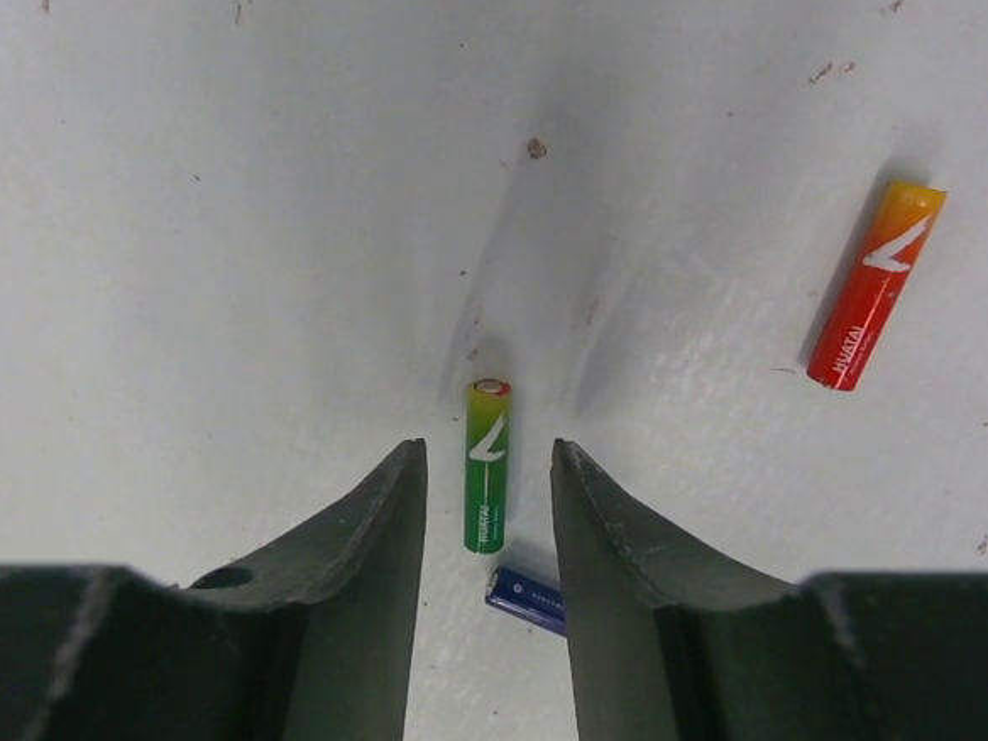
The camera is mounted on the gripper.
**how far to the blue-purple battery at [525, 598] from the fingertips
Roughly is fine.**
0.04 m

**how far to the red battery at [867, 286] from the fingertips
Roughly is fine.**
0.09 m

**depth of the green battery at [486, 466]
Roughly is fine.**
0.15 m

